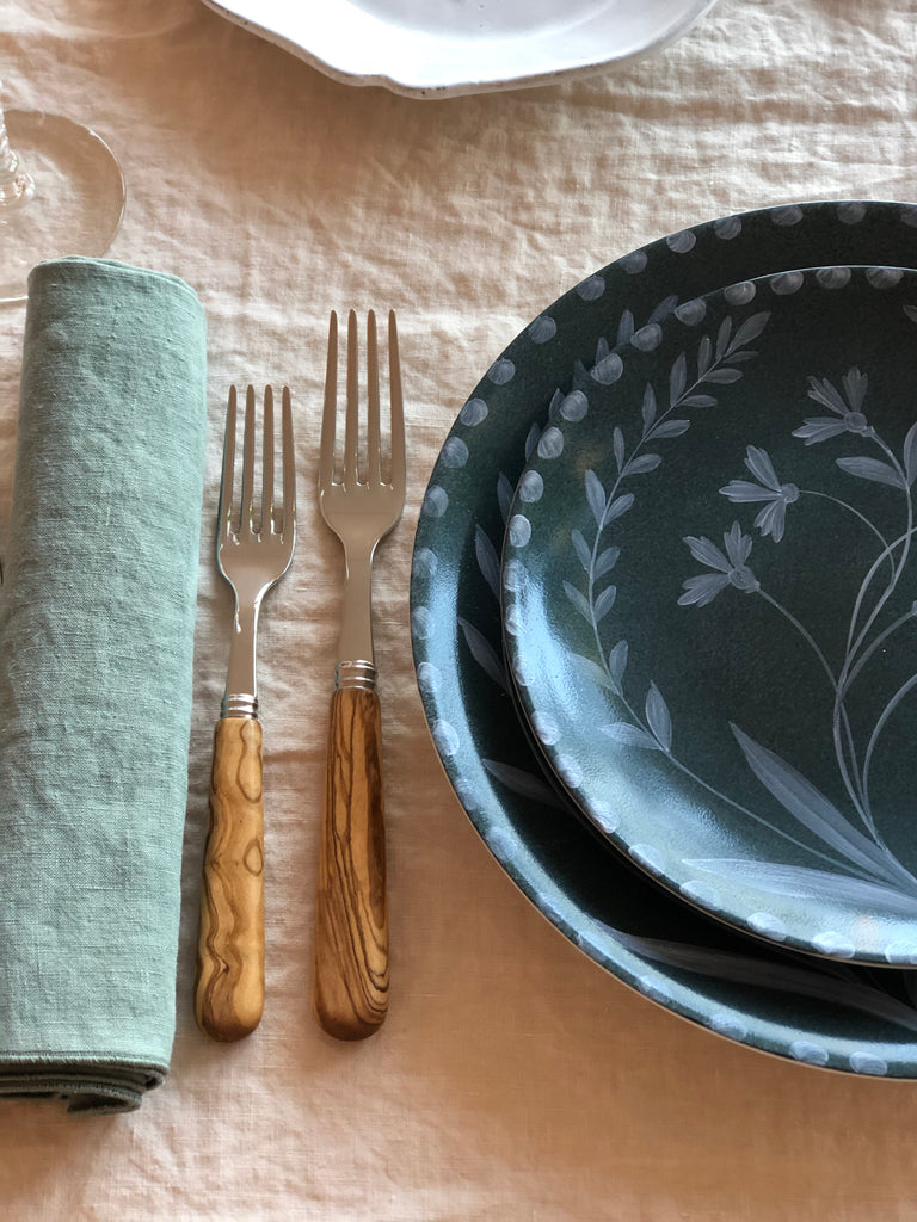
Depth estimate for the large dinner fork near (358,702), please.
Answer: Approximately 538 millimetres.
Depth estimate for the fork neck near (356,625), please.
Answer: Approximately 554 millimetres.
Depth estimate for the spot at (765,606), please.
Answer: Approximately 527 millimetres.
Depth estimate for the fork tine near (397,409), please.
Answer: Approximately 583 millimetres.
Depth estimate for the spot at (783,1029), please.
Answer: Approximately 459 millimetres.
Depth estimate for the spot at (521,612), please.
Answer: Approximately 503 millimetres.
